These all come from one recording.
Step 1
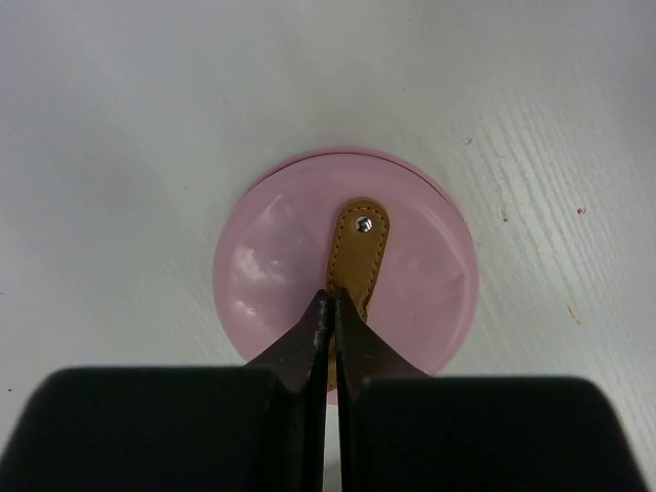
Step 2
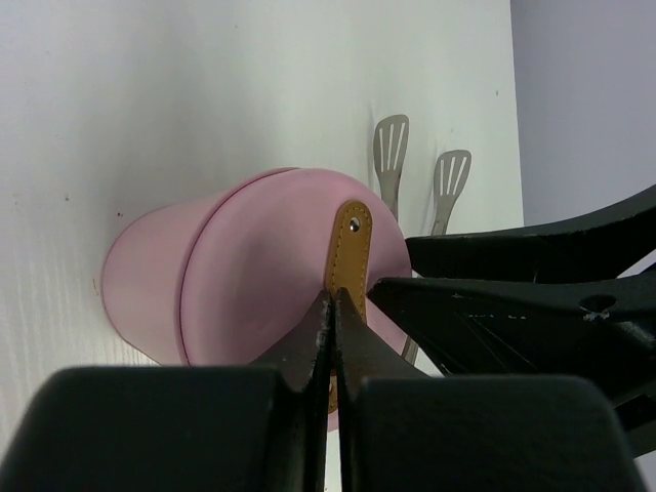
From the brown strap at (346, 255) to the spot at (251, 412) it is 0.124 metres.
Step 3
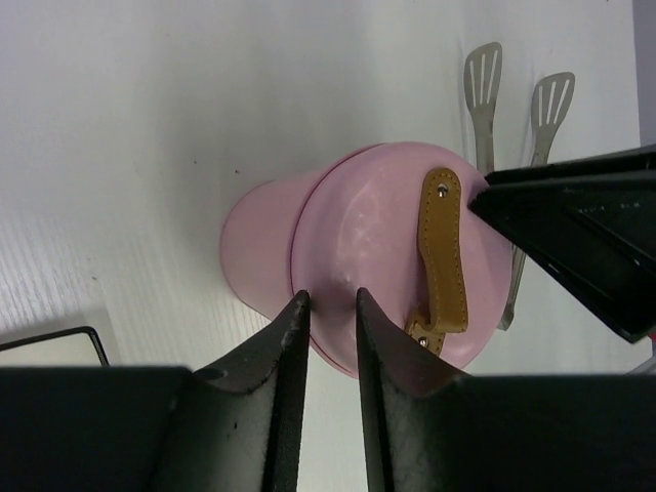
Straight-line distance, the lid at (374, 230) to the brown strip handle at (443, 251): 0.030 metres.
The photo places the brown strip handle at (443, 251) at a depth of 0.162 metres.
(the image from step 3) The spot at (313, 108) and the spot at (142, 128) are 0.125 metres apart.
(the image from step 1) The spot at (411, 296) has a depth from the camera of 0.157 metres.
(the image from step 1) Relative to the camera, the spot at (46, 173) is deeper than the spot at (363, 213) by 0.027 metres.
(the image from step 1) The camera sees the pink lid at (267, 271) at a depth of 0.156 metres.
